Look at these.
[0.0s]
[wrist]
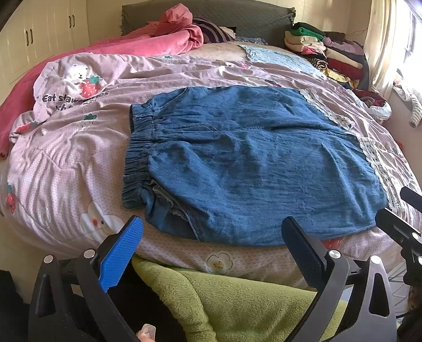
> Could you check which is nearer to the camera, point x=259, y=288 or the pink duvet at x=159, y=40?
Point x=259, y=288
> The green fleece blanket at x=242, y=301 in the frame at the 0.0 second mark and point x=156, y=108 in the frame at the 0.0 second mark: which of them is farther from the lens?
Point x=156, y=108 in the frame at the 0.0 second mark
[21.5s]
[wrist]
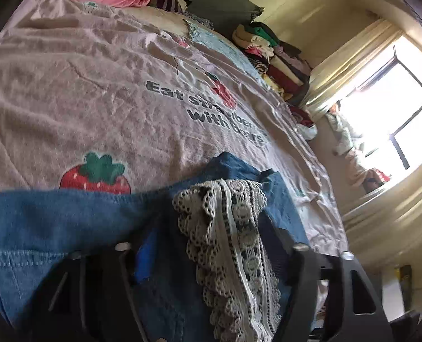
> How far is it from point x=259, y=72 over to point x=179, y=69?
Approx. 1.478 metres
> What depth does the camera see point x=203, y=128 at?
Approx. 0.209 metres
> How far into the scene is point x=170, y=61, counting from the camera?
Approx. 0.255 metres
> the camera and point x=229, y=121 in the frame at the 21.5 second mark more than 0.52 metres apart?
No
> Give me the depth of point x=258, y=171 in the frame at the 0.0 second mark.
Approx. 0.216 metres
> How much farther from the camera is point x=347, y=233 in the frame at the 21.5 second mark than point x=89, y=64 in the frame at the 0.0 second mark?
0.730 metres
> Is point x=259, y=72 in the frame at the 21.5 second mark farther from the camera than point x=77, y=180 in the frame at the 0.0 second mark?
Yes
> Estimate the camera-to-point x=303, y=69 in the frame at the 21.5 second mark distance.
Approx. 1.486 metres
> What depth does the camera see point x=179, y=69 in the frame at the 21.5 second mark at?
Approx. 0.257 metres
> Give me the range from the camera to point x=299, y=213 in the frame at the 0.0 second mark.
Approx. 0.189 metres
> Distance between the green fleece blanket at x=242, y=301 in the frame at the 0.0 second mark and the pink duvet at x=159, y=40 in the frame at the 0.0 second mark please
Approx. 0.995 metres
